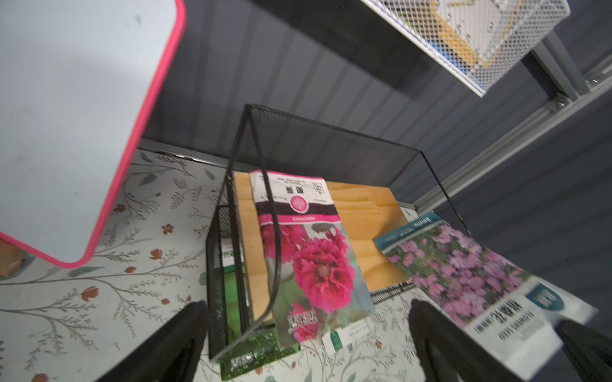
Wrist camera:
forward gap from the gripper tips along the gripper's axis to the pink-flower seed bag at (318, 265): 10.7 centimeters
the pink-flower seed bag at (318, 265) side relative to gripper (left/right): Right
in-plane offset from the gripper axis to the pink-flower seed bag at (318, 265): 1.4 centimeters to the right / 8.1 centimeters down
